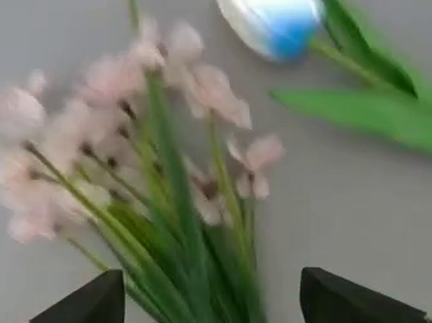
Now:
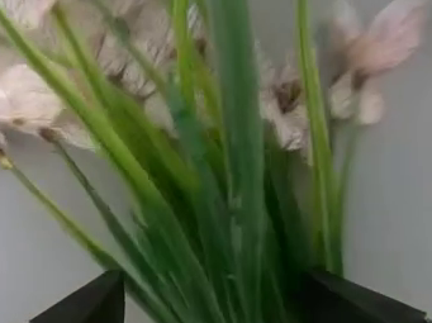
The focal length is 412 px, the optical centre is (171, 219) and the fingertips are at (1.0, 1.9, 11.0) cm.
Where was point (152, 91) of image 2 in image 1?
[133, 199]
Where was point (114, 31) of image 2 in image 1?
[107, 170]
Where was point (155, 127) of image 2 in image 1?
[139, 216]
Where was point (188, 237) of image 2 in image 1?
[168, 277]
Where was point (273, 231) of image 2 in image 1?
[216, 269]
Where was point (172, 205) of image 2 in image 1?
[156, 260]
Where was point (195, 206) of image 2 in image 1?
[169, 260]
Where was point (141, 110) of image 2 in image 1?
[130, 209]
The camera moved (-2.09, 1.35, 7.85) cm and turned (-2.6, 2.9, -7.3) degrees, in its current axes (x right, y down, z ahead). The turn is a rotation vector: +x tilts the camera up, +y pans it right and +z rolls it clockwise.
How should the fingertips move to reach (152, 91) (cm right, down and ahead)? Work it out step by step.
Same point in image 1: (133, 199)
Lens distortion: small
With the camera's turn undone = (133, 199) rotated by (2.6, -2.9, 7.3) degrees = (116, 174)
Disparity in y = 174 - 91 = 83 px
Pixels from centre = 174 - 219 = -45 px
Depth = (focal length * move down - pixels from centre * move ahead) / disparity = (412 * 1.35 - (-45) * 7.85) / 83 = (556.2 - (-353.25)) / 83 = 909.45 / 83 = 11.0 cm
Right of the camera = (x - centre x) * depth / focal length = (152 - 171) * 11.0 / 412 = -0.5 cm
Down from the camera = (y - centre y) * depth / focal length = (91 - 219) * 11.0 / 412 = -3.4 cm
Offset = (right, down, depth) - fingertips = (-0.5, -3.4, 11.0) - (1.0, 1.9, 11.0) = (-1.5, -5.3, 0.0) cm
Is that point where the fingertips would close? no
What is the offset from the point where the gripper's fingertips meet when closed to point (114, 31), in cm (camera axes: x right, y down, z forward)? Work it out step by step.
Same point in image 1: (107, 170)
Lens distortion: small
With the camera's turn undone = (107, 170) rotated by (2.6, -2.9, 7.3) degrees = (93, 141)
Disparity in y = 141 - 31 = 110 px
Pixels from centre = 141 - 219 = -78 px
Depth = (focal length * move down - pixels from centre * move ahead) / disparity = (412 * 1.35 - (-78) * 7.85) / 110 = (556.2 - (-612.3)) / 110 = 1168.5 / 110 = 10.6 cm
Right of the camera = (x - centre x) * depth / focal length = (114 - 171) * 10.6 / 412 = -1.5 cm
Down from the camera = (y - centre y) * depth / focal length = (31 - 219) * 10.6 / 412 = -4.8 cm
Offset = (right, down, depth) - fingertips = (-1.5, -4.8, 10.6) - (1.0, 1.9, 11.0) = (-2.5, -6.7, -0.4) cm
Is that point where the fingertips would close? no
